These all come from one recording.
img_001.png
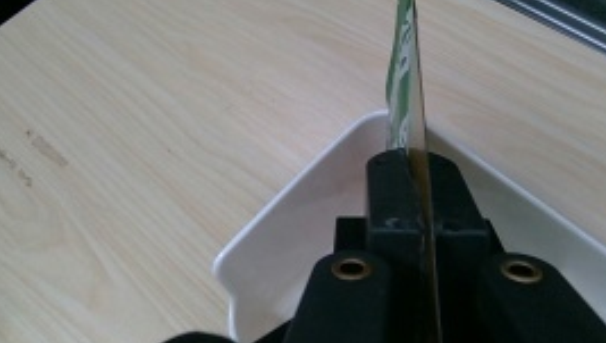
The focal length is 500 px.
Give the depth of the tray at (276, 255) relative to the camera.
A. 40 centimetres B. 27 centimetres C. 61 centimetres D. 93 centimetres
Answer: B
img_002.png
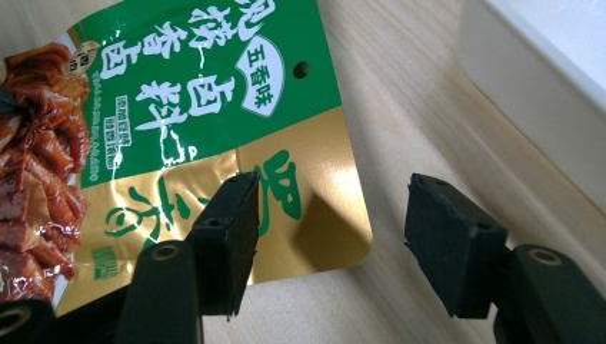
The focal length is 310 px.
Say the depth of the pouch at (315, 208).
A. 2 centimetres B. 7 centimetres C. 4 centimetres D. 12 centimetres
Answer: D
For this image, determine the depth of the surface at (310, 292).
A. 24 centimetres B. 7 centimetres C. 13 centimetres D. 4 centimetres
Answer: C
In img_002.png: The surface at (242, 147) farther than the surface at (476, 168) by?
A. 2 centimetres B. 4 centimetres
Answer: A
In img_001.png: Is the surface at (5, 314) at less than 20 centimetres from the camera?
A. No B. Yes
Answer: A
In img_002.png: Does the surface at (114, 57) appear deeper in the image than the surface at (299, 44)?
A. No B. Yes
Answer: B
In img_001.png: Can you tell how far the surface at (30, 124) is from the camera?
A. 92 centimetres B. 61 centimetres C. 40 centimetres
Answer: C
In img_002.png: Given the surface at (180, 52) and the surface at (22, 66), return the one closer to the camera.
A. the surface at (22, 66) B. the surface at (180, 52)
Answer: B
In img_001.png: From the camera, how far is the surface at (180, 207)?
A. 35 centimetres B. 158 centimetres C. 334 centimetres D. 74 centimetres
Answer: A
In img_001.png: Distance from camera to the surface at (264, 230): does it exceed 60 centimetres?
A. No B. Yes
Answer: A
